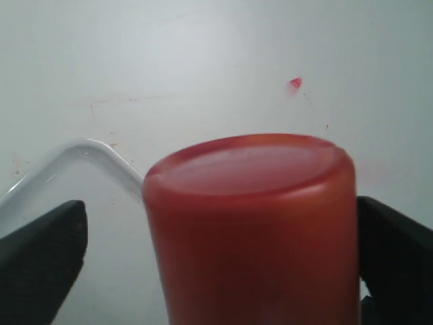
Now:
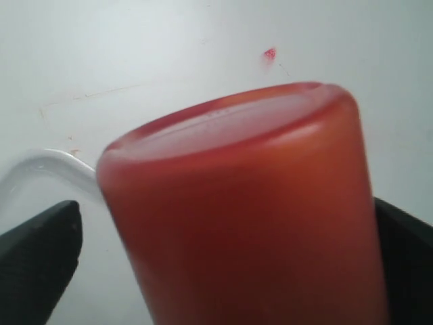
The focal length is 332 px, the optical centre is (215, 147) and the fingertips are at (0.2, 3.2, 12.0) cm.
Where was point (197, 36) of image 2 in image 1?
[231, 59]
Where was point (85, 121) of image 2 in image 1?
[126, 121]
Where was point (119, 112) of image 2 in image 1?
[156, 117]
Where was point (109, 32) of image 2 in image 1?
[157, 46]
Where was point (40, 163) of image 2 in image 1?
[86, 150]
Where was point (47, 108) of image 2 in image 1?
[96, 105]
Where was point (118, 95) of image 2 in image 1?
[157, 102]
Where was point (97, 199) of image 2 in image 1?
[128, 188]
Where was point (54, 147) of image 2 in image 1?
[97, 139]
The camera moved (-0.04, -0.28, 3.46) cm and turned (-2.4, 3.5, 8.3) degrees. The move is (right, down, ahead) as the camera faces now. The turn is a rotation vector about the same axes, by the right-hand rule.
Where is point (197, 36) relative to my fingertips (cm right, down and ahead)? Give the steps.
In image 1: (231, 59)
Lens distortion: small
Without the rotation = (231, 59) rotated by (2.4, -3.5, -8.3) degrees = (197, 44)
Shift in y = 44 - 36 = 8 px, too small to triangulate
Depth ≈ 32.0 cm
Right of the camera = (x - centre x) · depth / focal length = (197 - 215) · 32.0 / 332 = -1.7 cm
Down from the camera = (y - centre y) · depth / focal length = (36 - 147) · 32.0 / 332 = -10.7 cm
Offset = (right, down, depth) - fingertips = (-1.7, -10.7, 32.0) - (0.2, 3.2, 12.0) = (-1.9, -13.9, 20.0) cm
Between the fingers? no
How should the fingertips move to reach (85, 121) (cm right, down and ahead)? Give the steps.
In image 1: (126, 121)
Lens distortion: small, but there's too little parallax to triangulate reliably
Depth ≈ 25.9 cm
Right of the camera = (x - centre x) · depth / focal length = (85 - 215) · 25.9 / 332 = -10.1 cm
Down from the camera = (y - centre y) · depth / focal length = (121 - 147) · 25.9 / 332 = -2.0 cm
Offset = (right, down, depth) - fingertips = (-10.1, -2.0, 25.9) - (0.2, 3.2, 12.0) = (-10.3, -5.2, 13.9) cm
Between the fingers? no
